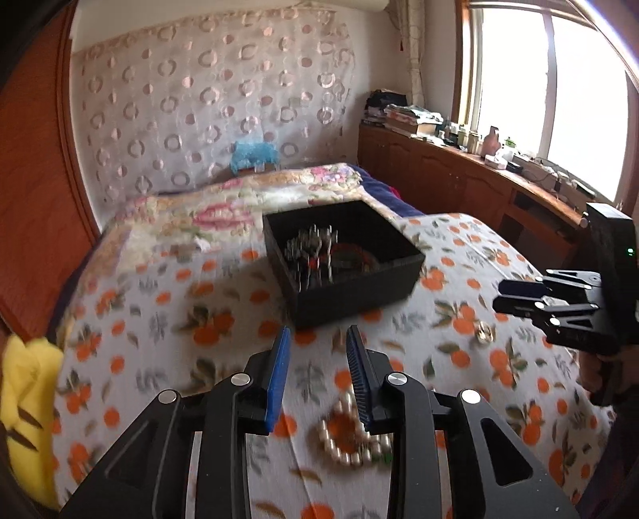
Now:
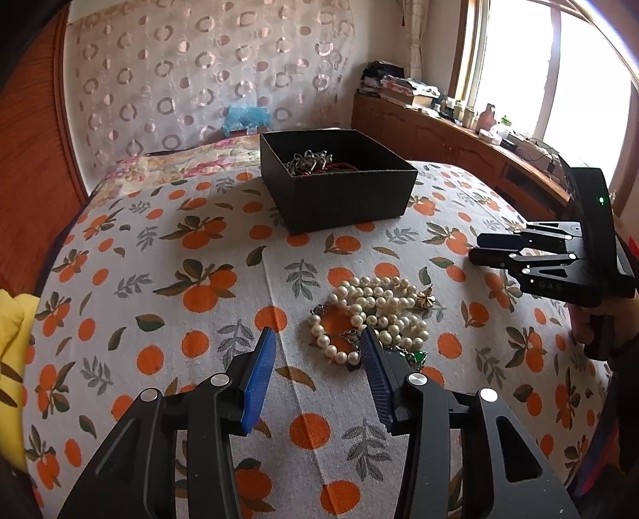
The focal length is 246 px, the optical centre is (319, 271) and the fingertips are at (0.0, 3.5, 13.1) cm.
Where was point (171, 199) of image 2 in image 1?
[178, 281]
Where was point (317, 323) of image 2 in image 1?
[324, 430]
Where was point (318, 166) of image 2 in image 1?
[324, 248]
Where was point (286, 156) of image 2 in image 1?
[291, 235]
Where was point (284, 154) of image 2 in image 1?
[288, 232]
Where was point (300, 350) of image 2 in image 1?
[309, 452]
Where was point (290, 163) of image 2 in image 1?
[295, 241]
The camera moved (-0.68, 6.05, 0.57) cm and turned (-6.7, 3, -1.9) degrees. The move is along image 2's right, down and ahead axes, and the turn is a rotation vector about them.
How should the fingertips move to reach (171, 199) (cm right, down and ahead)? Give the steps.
In image 1: (178, 281)
Lens distortion: too large to triangulate
Depth ~ 24.4 cm
Right of the camera ~ -17.4 cm
Down from the camera ~ -8.5 cm
Offset = (right, down, depth) - fingertips = (-17.4, -8.5, 24.4) - (0.0, 3.5, 13.1) = (-17.4, -12.0, 11.3) cm
Between the fingers? no
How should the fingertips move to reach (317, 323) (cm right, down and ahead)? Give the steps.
In image 1: (324, 430)
Lens distortion: too large to triangulate
Depth ~ 15.2 cm
Right of the camera = (x - centre x) * depth / focal length = (317 - 319) * 15.2 / 246 = -0.1 cm
Down from the camera = (y - centre y) * depth / focal length = (323 - 271) * 15.2 / 246 = 3.2 cm
Offset = (right, down, depth) - fingertips = (-0.1, 3.2, 15.2) - (0.0, 3.5, 13.1) = (-0.1, -0.3, 2.1) cm
Between the fingers? no
